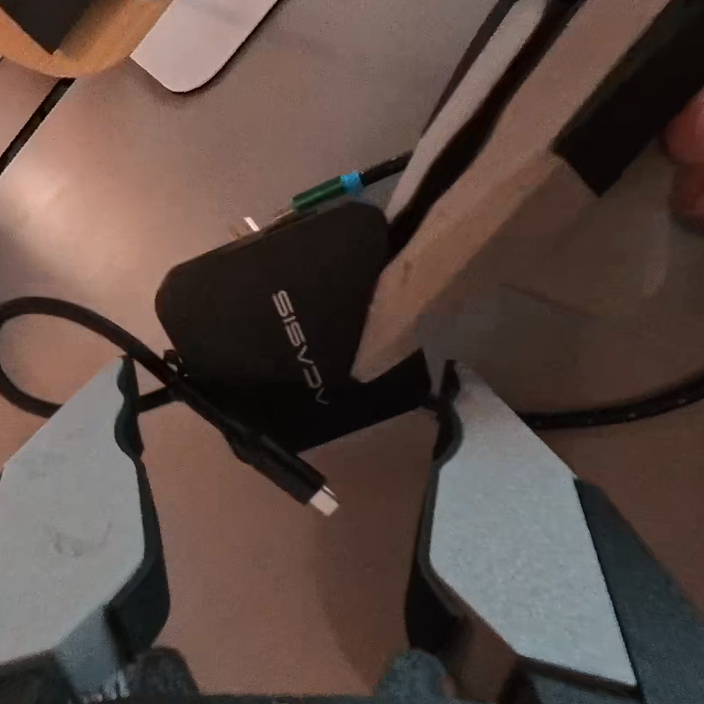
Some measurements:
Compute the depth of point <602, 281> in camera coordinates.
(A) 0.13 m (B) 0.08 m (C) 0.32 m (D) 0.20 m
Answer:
(A)
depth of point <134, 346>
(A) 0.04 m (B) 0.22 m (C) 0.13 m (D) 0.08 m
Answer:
(C)
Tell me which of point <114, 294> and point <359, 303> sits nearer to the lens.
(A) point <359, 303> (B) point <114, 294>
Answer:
(A)
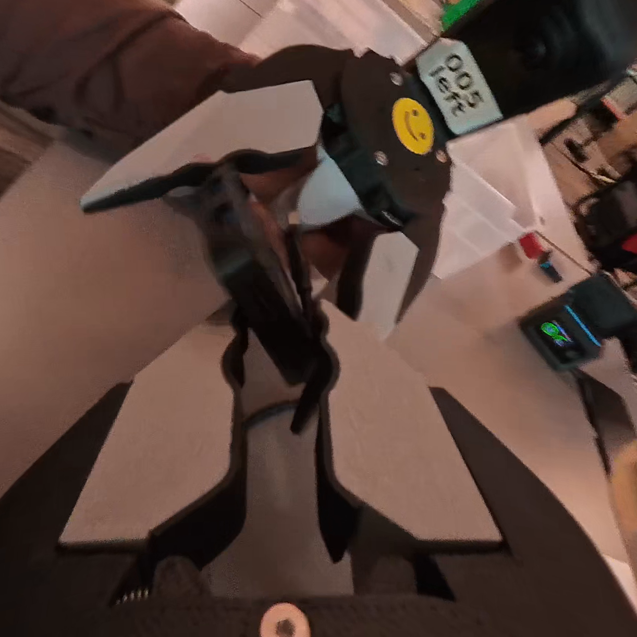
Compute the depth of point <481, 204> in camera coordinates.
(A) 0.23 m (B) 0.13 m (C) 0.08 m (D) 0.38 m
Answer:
(D)
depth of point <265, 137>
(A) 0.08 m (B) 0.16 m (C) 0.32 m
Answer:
(B)
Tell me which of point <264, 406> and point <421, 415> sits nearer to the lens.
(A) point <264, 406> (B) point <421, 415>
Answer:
(B)
